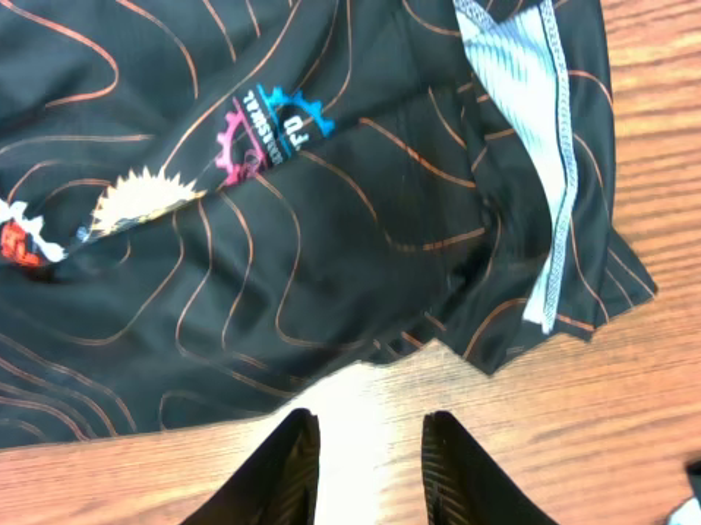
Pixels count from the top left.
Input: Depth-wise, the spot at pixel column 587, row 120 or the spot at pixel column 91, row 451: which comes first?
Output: spot at pixel column 587, row 120
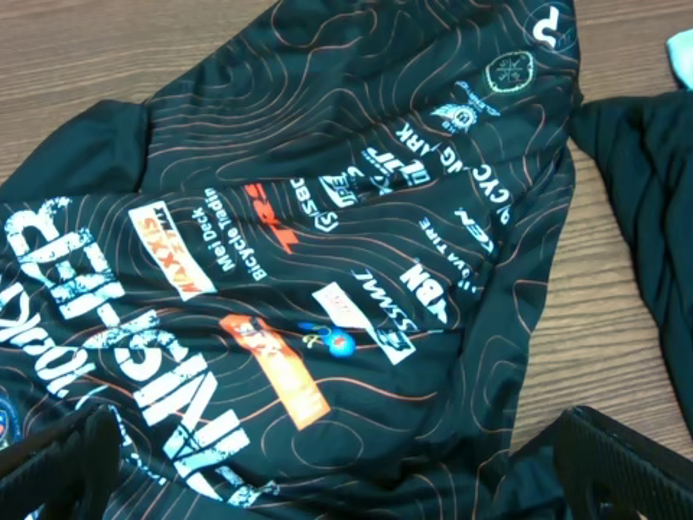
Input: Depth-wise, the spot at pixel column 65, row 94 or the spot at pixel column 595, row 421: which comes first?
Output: spot at pixel column 595, row 421
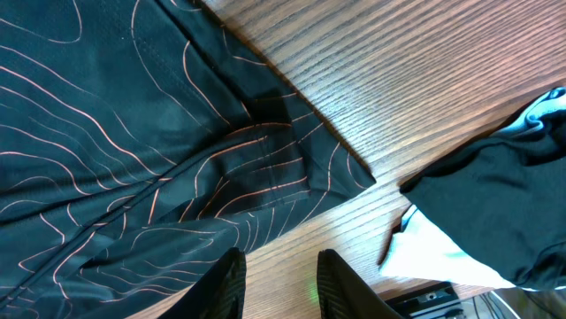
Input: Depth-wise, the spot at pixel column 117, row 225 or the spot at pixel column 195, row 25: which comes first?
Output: spot at pixel column 195, row 25
